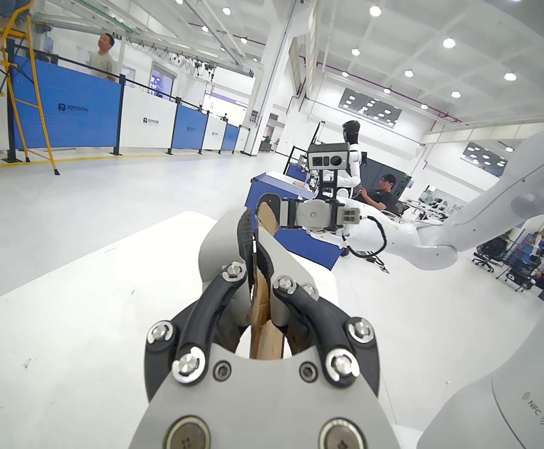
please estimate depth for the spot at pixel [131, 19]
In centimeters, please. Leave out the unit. 493.3
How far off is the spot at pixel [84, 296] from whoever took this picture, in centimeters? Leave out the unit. 34.2
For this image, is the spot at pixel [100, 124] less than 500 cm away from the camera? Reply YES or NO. YES
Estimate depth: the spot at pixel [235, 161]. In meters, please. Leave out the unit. 6.435
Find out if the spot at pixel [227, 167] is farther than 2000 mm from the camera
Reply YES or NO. YES
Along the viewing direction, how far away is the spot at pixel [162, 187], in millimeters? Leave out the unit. 2677
